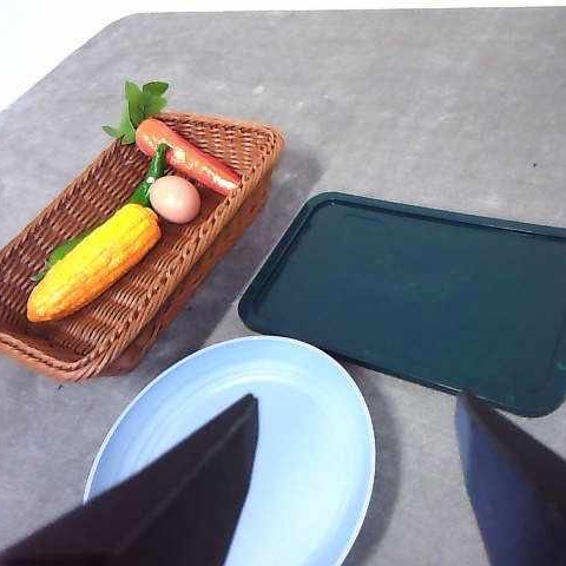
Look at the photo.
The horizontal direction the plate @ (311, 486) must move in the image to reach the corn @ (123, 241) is left.
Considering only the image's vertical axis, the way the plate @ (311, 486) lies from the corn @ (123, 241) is down.
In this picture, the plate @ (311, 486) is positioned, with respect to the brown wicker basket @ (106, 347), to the right.
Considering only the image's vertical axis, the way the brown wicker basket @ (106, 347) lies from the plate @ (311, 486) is up.
